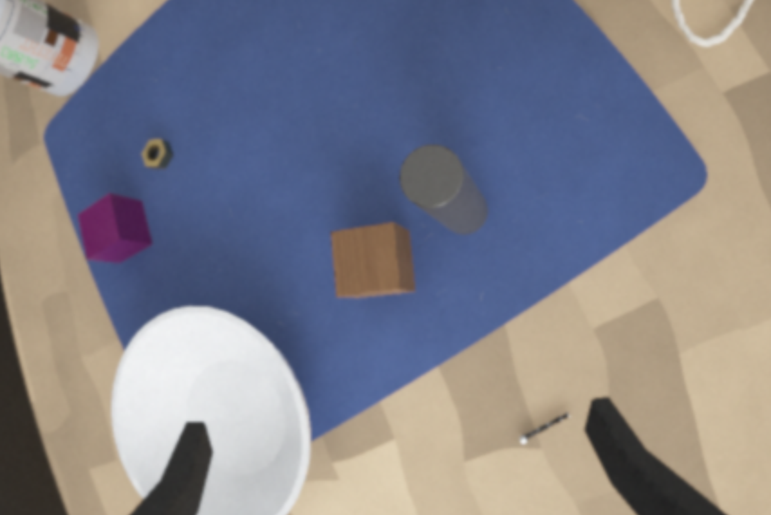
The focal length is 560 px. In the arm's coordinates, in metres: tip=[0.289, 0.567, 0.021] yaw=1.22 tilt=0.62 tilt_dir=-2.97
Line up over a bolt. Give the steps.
Bolt: at (540, 429)
Going straight down, the gripper lands at: (469, 376)
Gap right in the picture ≈ 0.031 m
Gap up in the picture ≈ -0.025 m
Picture right, in the arm's axes = (cos(yaw), sin(yaw)) = (cos(1.22), sin(1.22)) = (0.344, 0.939)
Picture up, in the arm's axes = (-sin(yaw), cos(yaw)) = (-0.939, 0.344)
Move = gap right × picture right + gap up × picture up = 0.031 × (0.344, 0.939) + (-0.025) × (-0.939, 0.344) = (0.034, 0.021) m
Goal = tip + move = (0.289, 0.567) + (0.034, 0.021) = (0.323, 0.588) m
Distance to move = √(0.034² + 0.021²) = 0.040 m
Already lined up (within 0.02 m)? 0.040 ≥ 0.02, so no
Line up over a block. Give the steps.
Block: at (372, 261)
Going straight down, the gripper lands at: (469, 376)
Gap right in the picture ≈ -0.034 m
Gap up in the picture ≈ 0.052 m
Picture right, in the arm's axes = (cos(yaw), sin(yaw)) = (cos(1.22), sin(1.22)) = (0.344, 0.939)
Picture up, in the arm's axes = (-sin(yaw), cos(yaw)) = (-0.939, 0.344)
Move = gap right × picture right + gap up × picture up = -0.034 × (0.344, 0.939) + 0.052 × (-0.939, 0.344) = (-0.061, -0.014) m
Goal = tip + move = (0.289, 0.567) + (-0.061, -0.014) = (0.228, 0.553) m
Distance to move = √((-0.061)² + (-0.014)²) = 0.063 m
Already lined up (within 0.02 m)? 0.063 ≥ 0.02, so no
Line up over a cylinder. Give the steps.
Cylinder: at (443, 188)
Going straight down, the gripper lands at: (469, 376)
Gap right in the picture ≈ 0.006 m (as if seen from straight overhead; perspective puts the point's pixel left of the landing spot)
Gap up in the picture ≈ 0.070 m
Picture right, in the arm's axes = (cos(yaw), sin(yaw)) = (cos(1.22), sin(1.22)) = (0.344, 0.939)
Picture up, in the arm's axes = (-sin(yaw), cos(yaw)) = (-0.939, 0.344)
Move = gap right × picture right + gap up × picture up = 0.006 × (0.344, 0.939) + 0.070 × (-0.939, 0.344) = (-0.064, 0.030) m
Goal = tip + move = (0.289, 0.567) + (-0.064, 0.030) = (0.225, 0.597) m
Distance to move = √((-0.064)² + 0.030²) = 0.071 m
Already lined up (within 0.02 m)? 0.071 ≥ 0.02, so no
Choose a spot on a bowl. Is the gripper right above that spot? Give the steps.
Bowl: at (235, 409)
Going straight down, the gripper lands at: (469, 376)
Gap right in the picture ≈ -0.121 m
Gap up in the picture ≈ -0.016 m
Picture right, in the arm's axes = (cos(yaw), sin(yaw)) = (cos(1.22), sin(1.22)) = (0.344, 0.939)
Picture up, in the arm's axes = (-sin(yaw), cos(yaw)) = (-0.939, 0.344)
Move = gap right × picture right + gap up × picture up = -0.121 × (0.344, 0.939) + (-0.016) × (-0.939, 0.344) = (-0.027, -0.119) m
Goal = tip + move = (0.289, 0.567) + (-0.027, -0.119) = (0.262, 0.448) m
Distance to move = √((-0.027)² + (-0.119)²) = 0.122 m
Lined up (within 0.02 m)? 0.122 ≥ 0.02, so no
